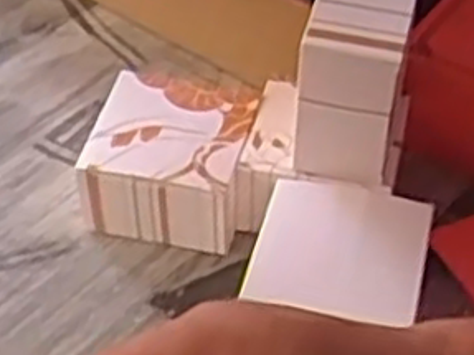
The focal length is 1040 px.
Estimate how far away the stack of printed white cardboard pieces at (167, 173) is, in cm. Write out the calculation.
Opposite edges: (75, 163), (236, 192)
Actual span ≈ 9.4 cm
Span in pixels = √((236 - 75)² + (192 - 163)²) = 164 px
Depth = focal length × actual span / span in pixels = 1040 × 9.4 / 164 = 59.6 cm
